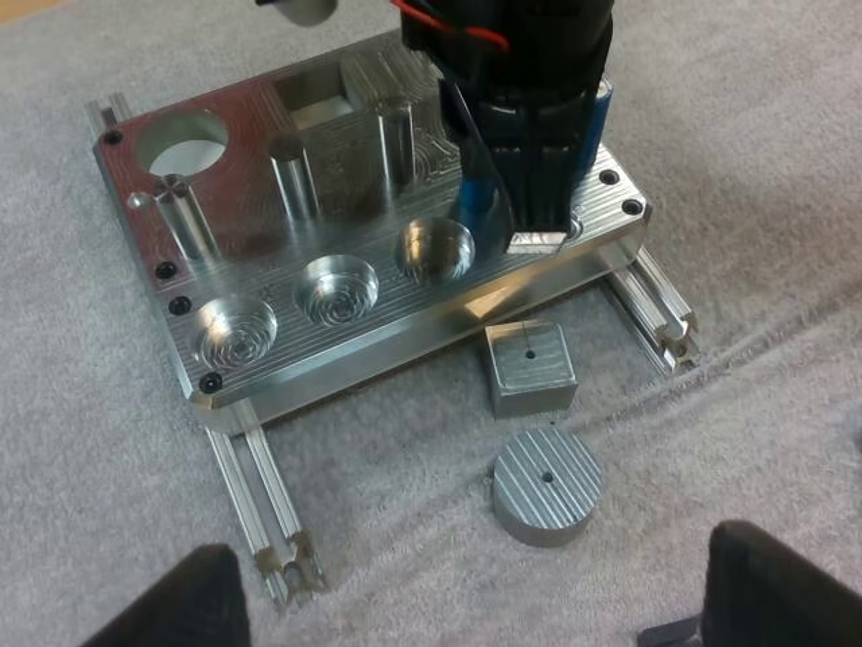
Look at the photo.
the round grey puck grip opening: 4.9 cm
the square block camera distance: 40.3 cm
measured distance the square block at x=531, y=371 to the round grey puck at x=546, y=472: 5.2 cm
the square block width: 4.1 cm
